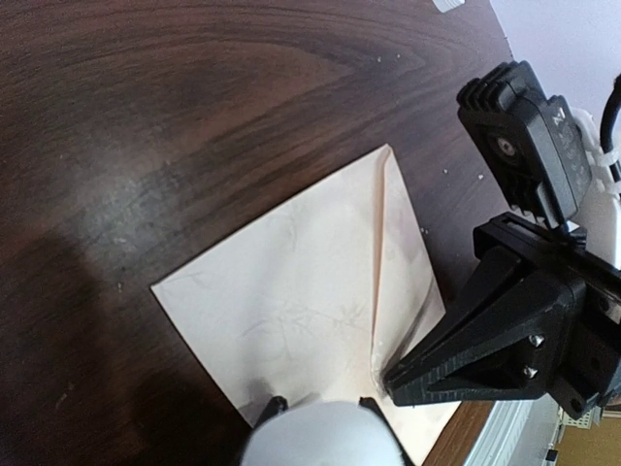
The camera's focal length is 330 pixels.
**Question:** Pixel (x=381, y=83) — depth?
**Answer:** 15 cm

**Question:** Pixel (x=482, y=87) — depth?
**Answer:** 8 cm

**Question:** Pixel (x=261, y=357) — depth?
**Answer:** 9 cm

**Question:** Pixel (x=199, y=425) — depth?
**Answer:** 8 cm

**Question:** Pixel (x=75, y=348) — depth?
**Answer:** 6 cm

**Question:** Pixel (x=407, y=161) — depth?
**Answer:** 15 cm

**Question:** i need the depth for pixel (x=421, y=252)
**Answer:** 16 cm

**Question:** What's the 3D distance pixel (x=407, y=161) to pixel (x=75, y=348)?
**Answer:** 15 cm

